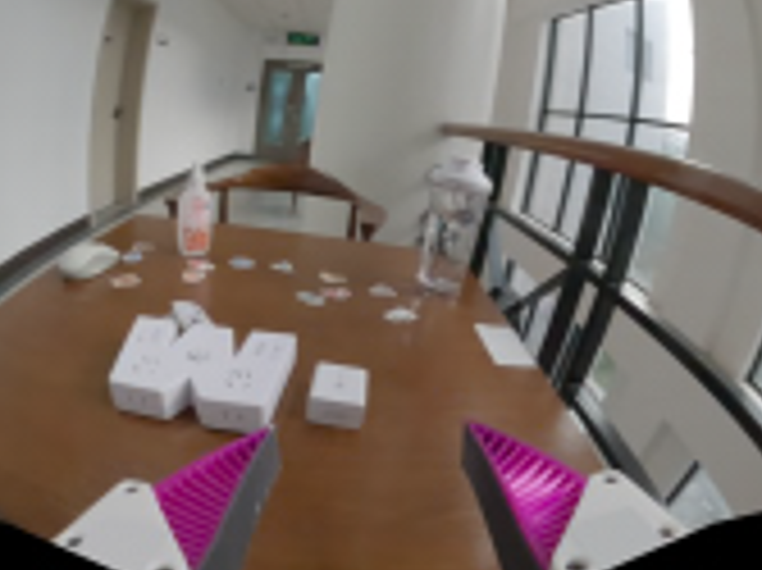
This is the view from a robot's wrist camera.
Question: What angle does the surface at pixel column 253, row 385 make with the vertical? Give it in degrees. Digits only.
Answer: 89

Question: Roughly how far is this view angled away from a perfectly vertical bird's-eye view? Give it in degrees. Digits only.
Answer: 68

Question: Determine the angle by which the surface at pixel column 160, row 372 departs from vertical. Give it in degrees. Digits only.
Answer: 89

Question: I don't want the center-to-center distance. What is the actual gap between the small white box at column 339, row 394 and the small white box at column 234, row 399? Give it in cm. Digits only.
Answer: 1.9

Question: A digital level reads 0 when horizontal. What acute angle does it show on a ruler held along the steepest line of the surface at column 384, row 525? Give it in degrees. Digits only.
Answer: 0

